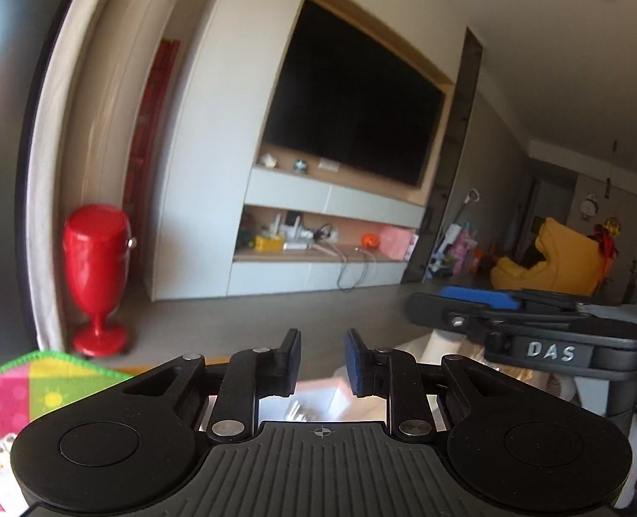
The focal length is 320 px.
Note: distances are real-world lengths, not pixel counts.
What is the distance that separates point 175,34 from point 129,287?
4.665 feet

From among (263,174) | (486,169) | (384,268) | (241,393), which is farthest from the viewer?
(486,169)

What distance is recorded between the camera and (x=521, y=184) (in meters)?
4.54

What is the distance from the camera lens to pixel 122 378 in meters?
0.34

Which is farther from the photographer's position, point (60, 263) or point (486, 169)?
point (486, 169)

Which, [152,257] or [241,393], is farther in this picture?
[152,257]

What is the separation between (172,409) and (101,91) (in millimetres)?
1319

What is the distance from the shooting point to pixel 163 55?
4.232 ft

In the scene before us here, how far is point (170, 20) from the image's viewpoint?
47.62 inches

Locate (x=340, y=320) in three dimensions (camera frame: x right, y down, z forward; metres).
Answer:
(0.141, 0.394, 2.005)

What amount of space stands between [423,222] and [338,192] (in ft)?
4.00

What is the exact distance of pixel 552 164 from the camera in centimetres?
444.5

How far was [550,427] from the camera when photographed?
0.161 feet

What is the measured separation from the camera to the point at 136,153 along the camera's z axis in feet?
4.68

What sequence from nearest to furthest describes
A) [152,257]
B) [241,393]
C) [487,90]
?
[241,393], [152,257], [487,90]

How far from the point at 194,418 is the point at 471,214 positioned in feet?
13.15

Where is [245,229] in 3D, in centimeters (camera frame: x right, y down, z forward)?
(-45.3, -17.7, 192.4)

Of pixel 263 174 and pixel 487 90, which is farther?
pixel 487 90

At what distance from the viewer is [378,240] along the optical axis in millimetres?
2813

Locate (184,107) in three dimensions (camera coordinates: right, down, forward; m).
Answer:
(-0.625, -0.703, 1.266)

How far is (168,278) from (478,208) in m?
3.58

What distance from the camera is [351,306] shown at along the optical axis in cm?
221.8

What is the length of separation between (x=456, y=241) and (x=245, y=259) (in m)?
2.69
